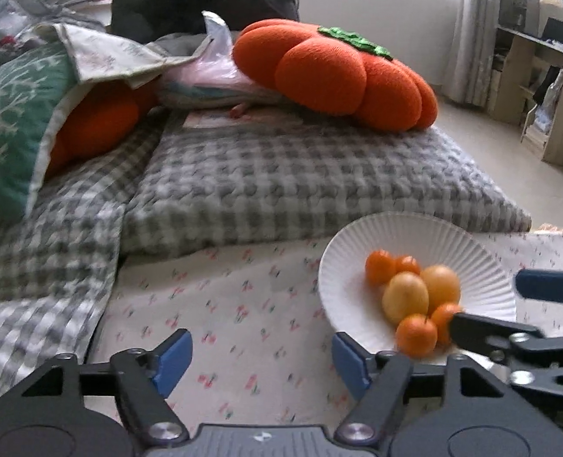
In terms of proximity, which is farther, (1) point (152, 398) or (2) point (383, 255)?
(2) point (383, 255)

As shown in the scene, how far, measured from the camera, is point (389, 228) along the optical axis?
0.364 meters

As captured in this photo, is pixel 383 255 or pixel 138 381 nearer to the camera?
pixel 138 381

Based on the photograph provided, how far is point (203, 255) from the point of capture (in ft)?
1.238

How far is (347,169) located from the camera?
406 mm

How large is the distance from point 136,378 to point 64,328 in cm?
24.7

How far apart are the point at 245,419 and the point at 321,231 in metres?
0.233

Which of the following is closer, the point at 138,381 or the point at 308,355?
the point at 138,381

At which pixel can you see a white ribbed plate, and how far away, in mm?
[359, 243], 348 mm

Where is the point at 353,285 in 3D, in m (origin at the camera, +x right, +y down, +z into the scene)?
(0.072, 0.056, 0.314)

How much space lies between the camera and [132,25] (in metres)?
0.786

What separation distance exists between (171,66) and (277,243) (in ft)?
1.145

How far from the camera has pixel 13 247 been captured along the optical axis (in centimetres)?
31.5

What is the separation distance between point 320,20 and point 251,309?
2205mm

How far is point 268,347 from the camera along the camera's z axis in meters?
0.291

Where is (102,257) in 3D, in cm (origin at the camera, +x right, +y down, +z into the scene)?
(-19.8, 2.8, 32.1)

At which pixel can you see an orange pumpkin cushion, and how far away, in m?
(337, 73), 0.405 m

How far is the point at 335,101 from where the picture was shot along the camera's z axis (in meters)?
0.427

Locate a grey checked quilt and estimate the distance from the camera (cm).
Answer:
(294, 182), 38.9 cm

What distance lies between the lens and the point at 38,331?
0.238m
